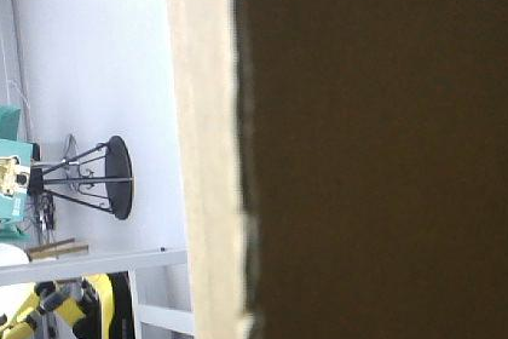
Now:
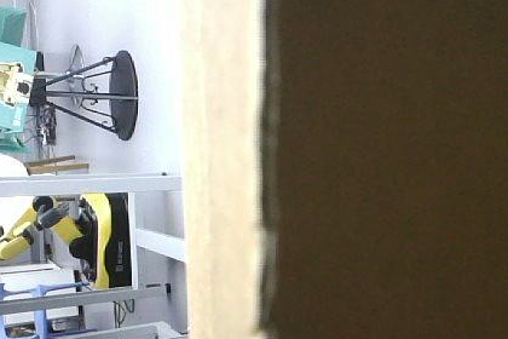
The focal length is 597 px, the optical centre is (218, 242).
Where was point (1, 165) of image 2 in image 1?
[3, 254]
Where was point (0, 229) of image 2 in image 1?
[3, 317]
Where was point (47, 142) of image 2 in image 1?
[47, 228]
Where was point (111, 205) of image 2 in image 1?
[113, 283]
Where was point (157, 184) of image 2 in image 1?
[157, 260]
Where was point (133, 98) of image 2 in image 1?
[128, 179]
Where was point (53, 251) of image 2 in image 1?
[57, 334]
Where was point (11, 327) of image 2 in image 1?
out of view
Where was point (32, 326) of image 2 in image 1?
out of view
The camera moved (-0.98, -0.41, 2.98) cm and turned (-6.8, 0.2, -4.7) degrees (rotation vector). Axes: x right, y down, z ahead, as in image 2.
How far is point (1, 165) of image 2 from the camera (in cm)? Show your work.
In image 1: (3, 254)
Lens distortion: small
Corrected for the turn = (3, 254) rotated by (6.8, -0.2, 4.7) degrees = (2, 165)
Disparity in x = 2 − 1 = 1 px, too small to triangulate
Depth ≈ 372.4 cm
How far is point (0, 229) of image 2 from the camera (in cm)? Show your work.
In image 1: (3, 317)
Lens distortion: small
Corrected for the turn = (3, 317) rotated by (6.8, -0.2, 4.7) degrees = (-1, 228)
Disparity in x = -1 − 0 = -1 px, too small to triangulate
Depth ≈ 367.3 cm
